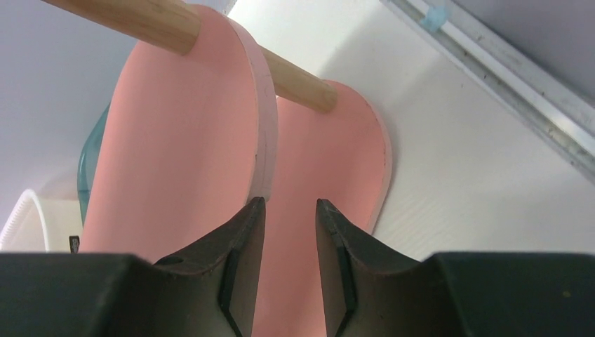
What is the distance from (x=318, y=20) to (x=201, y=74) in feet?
0.783

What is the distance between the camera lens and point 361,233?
3.87 inches

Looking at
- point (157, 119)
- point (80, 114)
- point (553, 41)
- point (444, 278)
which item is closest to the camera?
point (444, 278)

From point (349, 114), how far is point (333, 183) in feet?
0.235

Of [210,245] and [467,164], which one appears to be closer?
[210,245]

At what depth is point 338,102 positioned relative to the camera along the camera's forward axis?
12.23 inches

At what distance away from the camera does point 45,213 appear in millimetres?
516

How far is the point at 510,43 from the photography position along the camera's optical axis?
0.258 meters

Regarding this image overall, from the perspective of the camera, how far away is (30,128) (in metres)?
0.499

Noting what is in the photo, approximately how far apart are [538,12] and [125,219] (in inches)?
14.25

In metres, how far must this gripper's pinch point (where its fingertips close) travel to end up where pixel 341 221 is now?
0.044

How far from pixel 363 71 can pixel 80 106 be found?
0.472 meters

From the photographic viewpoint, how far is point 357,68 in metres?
0.332

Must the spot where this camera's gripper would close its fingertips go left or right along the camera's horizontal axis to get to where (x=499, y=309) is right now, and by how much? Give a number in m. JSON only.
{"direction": "right", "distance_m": 0.023}

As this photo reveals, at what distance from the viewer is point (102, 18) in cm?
15.6

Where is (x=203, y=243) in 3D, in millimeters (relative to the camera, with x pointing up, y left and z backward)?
(-22, 27, -88)

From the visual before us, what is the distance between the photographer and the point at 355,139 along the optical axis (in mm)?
302

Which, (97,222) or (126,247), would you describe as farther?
(97,222)

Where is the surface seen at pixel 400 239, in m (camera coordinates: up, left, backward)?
(-0.067, -0.101, -0.289)

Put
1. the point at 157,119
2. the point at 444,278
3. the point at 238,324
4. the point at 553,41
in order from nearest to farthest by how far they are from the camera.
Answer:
the point at 444,278 < the point at 238,324 < the point at 157,119 < the point at 553,41

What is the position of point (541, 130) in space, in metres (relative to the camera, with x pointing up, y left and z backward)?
(0.029, -0.191, -0.233)

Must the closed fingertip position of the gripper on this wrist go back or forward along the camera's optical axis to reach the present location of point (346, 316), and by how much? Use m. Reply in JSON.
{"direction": "back", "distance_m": 0.084}

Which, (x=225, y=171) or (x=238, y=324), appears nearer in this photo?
(x=238, y=324)

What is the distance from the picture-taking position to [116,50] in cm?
46.2

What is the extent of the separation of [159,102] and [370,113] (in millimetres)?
187

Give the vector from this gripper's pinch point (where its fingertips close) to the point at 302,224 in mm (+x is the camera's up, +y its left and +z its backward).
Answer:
(-44, -11, -187)

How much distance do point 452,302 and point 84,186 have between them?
0.698 m
